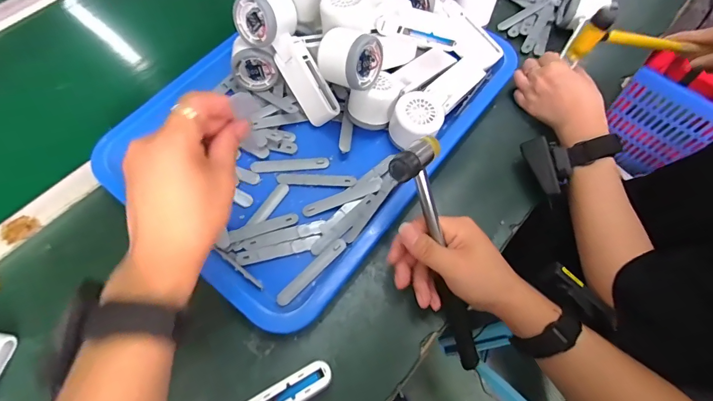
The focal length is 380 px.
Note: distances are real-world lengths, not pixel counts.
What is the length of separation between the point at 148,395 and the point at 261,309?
154 mm

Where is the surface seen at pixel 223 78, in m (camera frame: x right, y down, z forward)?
(-0.180, -0.165, 0.514)

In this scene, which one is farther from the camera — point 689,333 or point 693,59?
point 693,59

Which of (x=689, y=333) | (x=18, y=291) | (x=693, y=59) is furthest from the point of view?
(x=693, y=59)

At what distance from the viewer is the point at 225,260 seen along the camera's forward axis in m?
0.404

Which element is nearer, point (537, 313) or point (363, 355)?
point (537, 313)

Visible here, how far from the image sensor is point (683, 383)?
1.184 feet

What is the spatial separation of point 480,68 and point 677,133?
926mm

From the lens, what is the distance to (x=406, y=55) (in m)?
0.519

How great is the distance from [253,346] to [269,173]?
0.199 metres

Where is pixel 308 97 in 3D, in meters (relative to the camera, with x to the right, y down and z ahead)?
(-0.059, -0.127, 0.466)

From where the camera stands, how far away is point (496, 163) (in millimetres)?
479

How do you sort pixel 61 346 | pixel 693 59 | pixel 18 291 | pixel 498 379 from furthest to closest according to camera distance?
1. pixel 498 379
2. pixel 693 59
3. pixel 18 291
4. pixel 61 346

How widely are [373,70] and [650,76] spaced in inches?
37.57

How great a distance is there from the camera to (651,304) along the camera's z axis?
0.354 metres

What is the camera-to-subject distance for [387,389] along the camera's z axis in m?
0.372

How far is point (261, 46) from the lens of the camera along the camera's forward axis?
459mm

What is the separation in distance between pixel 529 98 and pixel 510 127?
41 mm

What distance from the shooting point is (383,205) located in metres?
0.426

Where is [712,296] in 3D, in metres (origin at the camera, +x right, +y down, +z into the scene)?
(0.291, 0.078, 0.310)

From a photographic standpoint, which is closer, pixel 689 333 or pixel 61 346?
pixel 61 346

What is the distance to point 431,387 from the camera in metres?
1.069

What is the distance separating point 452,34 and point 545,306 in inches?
14.45
